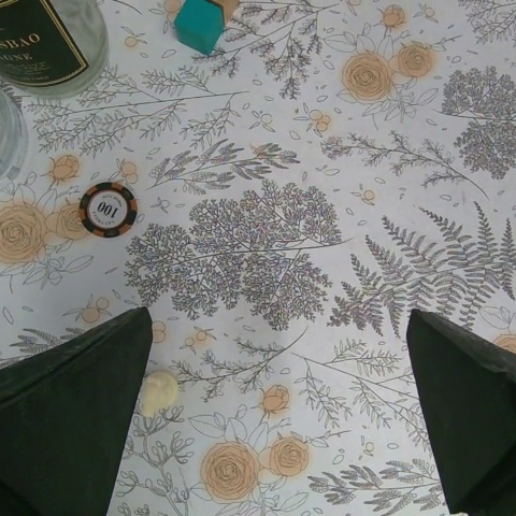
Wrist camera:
Prompt: I need the teal cube seen at (208, 22) at the round token seen at (106, 203). Do I move it left or right in the picture?
Response: left

Prompt: Moving the teal cube seen at (208, 22) toward the round token seen at (106, 203): up or down, as seen in the picture?
Response: down

